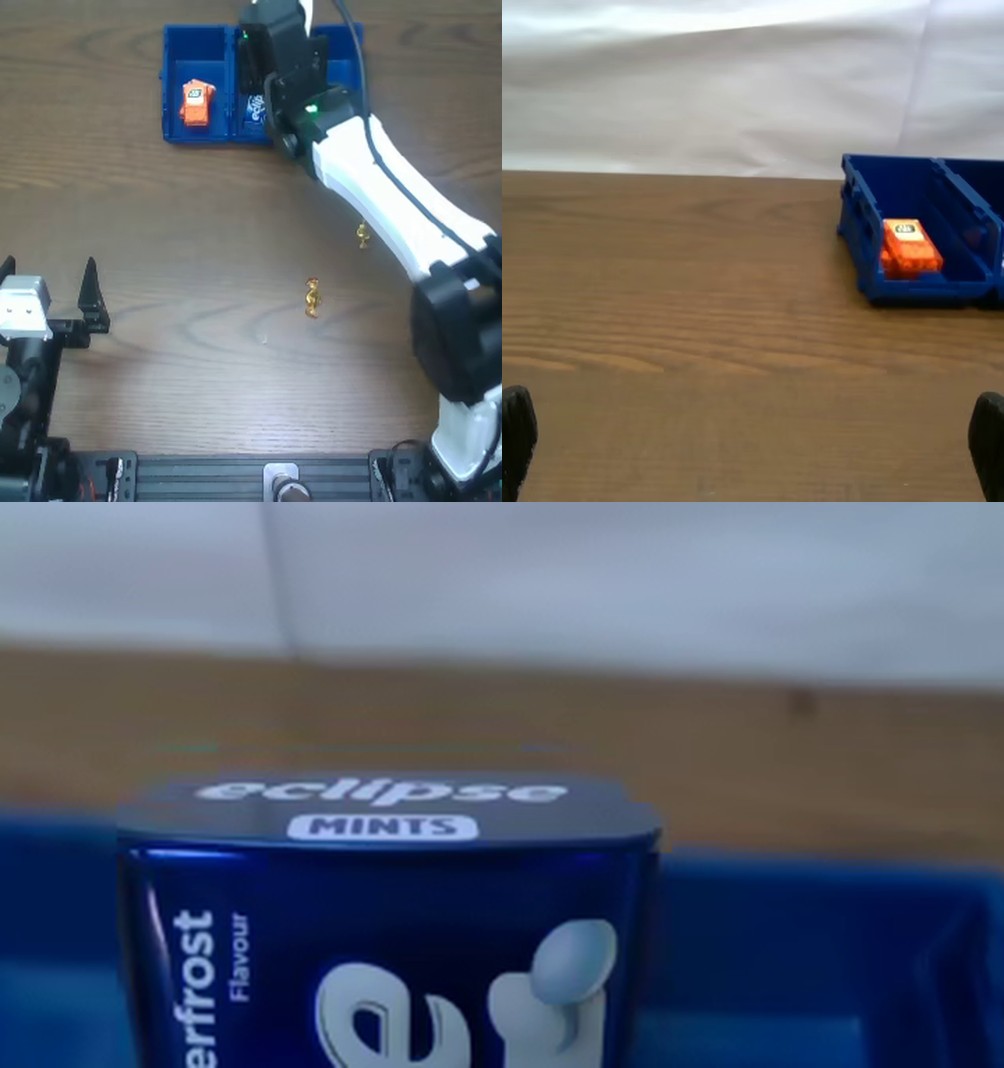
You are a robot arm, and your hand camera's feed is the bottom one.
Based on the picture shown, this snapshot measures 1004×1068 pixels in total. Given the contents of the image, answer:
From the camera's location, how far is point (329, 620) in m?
0.375

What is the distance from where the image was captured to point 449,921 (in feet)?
0.201

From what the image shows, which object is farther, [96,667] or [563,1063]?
[96,667]

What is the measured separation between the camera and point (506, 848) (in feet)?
0.200

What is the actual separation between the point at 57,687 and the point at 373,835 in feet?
1.132

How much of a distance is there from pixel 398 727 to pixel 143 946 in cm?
31.0

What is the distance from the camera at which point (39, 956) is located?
0.286 meters

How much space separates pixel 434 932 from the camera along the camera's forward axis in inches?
2.42

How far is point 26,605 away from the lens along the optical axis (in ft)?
1.210

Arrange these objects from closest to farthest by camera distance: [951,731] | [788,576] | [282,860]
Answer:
[282,860] → [788,576] → [951,731]

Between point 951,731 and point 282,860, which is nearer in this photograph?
point 282,860

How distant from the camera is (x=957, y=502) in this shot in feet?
1.102

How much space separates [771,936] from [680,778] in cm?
10.2

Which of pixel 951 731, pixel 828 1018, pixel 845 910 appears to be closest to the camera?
pixel 845 910

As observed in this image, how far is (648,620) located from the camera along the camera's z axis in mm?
375

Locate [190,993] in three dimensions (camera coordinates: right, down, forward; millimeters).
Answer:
(-19, 13, 61)

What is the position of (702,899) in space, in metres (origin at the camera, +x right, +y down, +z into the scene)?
(0.049, 0.028, 0.259)

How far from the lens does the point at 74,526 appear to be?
340mm

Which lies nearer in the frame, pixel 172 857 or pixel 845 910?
pixel 172 857

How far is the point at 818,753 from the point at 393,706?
0.152 meters

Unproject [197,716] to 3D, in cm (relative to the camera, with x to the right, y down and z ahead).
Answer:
(-11.0, -2.5, 36.6)

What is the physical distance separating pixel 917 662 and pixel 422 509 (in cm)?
18.9
